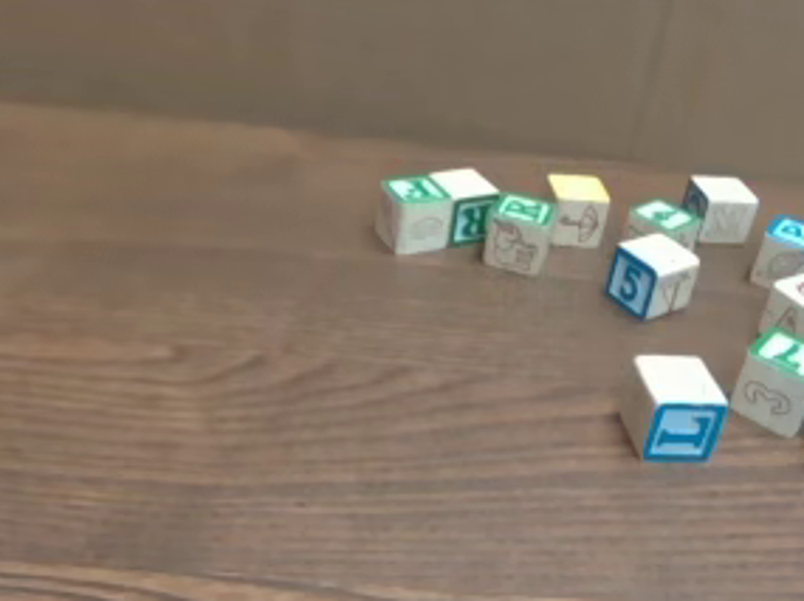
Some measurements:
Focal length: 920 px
[INFO] camera-to-ball cube located at (672, 402) distance: 35.3 cm
[INFO] the ball cube located at (672, 402) width (real): 4.1 cm
